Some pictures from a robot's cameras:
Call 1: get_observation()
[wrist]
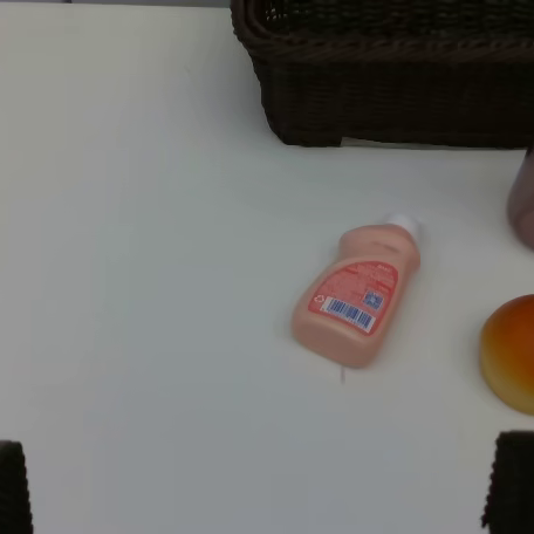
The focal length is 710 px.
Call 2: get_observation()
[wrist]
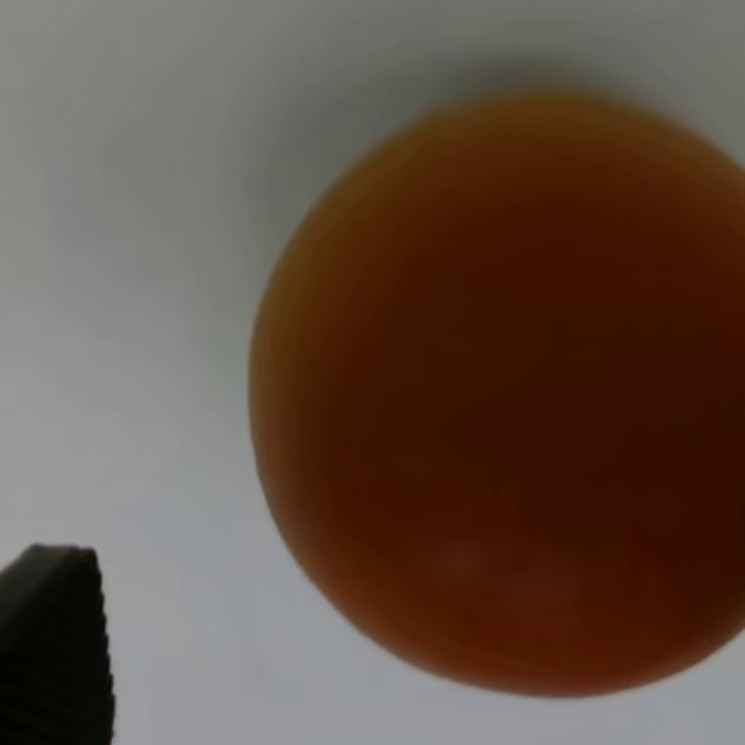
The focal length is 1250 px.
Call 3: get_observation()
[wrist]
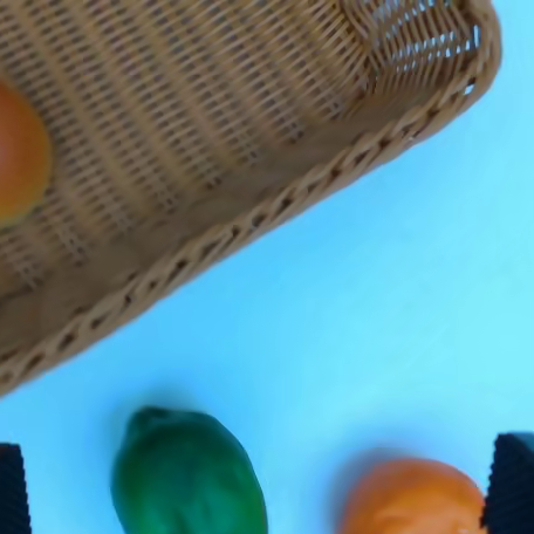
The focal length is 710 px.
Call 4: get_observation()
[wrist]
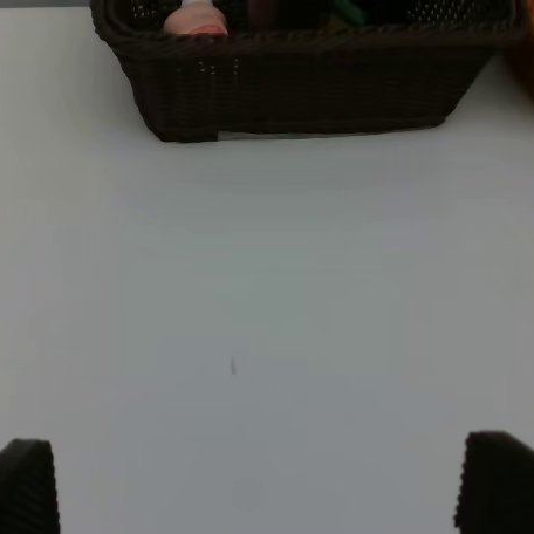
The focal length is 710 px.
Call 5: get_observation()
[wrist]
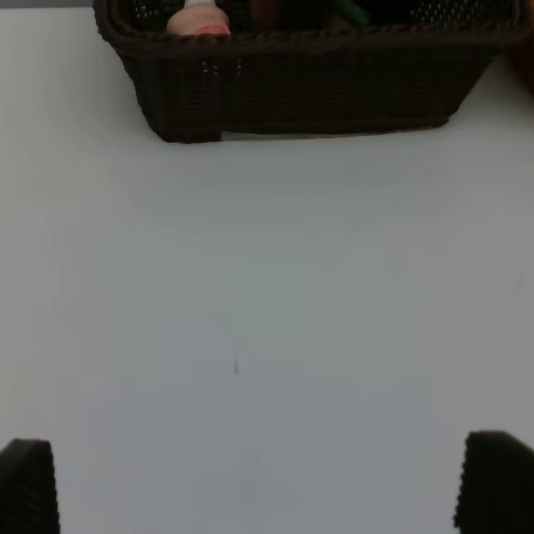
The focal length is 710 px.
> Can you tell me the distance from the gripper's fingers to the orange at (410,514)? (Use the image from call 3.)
201 mm
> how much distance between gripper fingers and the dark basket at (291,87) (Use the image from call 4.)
425 mm
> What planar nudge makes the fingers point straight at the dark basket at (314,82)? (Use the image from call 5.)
Right by 53 mm, up by 9 mm
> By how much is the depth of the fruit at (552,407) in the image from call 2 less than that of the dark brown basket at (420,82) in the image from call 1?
370 mm
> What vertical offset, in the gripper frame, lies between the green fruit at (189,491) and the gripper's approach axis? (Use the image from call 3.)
Down by 107 mm
